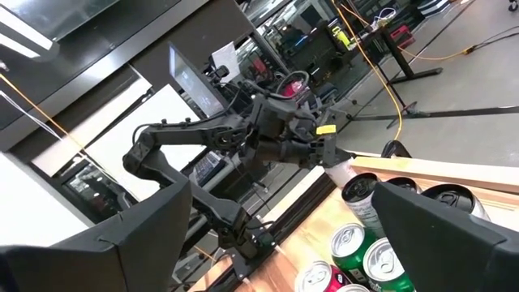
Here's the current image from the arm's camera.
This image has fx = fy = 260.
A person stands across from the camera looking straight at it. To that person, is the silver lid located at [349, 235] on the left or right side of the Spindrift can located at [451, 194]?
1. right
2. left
1. right
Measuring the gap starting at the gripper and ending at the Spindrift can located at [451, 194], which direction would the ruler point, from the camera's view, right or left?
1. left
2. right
2. right
